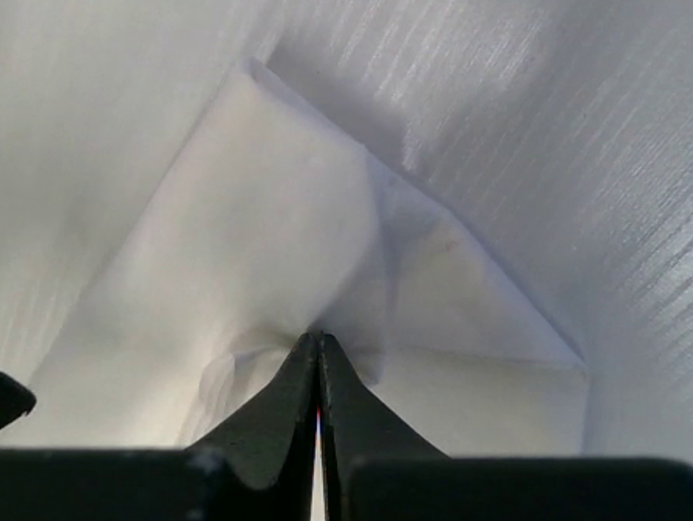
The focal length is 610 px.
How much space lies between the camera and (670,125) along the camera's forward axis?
11.0cm

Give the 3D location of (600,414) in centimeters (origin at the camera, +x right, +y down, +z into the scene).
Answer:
(5.5, 3.3, 13.1)

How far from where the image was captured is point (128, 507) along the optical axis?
0.031 metres

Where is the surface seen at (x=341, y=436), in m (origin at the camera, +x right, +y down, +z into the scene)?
(-0.001, 0.025, 0.086)

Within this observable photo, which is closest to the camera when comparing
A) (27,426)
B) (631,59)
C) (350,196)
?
(631,59)

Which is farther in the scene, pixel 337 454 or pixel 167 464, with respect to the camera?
pixel 337 454

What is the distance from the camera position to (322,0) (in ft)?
0.408

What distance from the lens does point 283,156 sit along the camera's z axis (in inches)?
5.23

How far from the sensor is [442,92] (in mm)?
122

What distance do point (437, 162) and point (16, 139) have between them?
11.7 cm

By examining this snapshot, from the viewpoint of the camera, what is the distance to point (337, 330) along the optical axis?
5.61 inches

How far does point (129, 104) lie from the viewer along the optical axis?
14.9cm

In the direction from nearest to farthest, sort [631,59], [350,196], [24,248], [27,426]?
[631,59] → [350,196] → [24,248] → [27,426]

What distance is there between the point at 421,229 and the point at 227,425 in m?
0.059

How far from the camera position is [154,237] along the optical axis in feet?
0.505

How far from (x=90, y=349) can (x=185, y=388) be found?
33 mm

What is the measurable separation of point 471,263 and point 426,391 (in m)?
0.034

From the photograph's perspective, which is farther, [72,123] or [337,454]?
[72,123]

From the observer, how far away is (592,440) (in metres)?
0.134

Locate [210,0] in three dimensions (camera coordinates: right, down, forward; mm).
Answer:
(-30, -56, 132)

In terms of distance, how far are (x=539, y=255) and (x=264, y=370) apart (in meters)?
0.074

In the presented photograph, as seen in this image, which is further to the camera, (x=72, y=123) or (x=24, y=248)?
(x=24, y=248)

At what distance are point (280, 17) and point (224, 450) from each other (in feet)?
0.296
